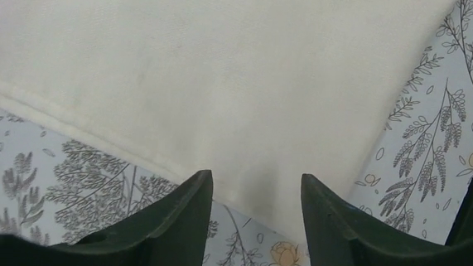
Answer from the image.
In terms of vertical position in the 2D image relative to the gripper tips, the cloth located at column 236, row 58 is further up.
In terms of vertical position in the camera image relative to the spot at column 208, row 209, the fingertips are further up.
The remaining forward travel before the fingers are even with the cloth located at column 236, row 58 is 2.9 inches.
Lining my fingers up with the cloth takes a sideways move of 0.5 inches to the left.
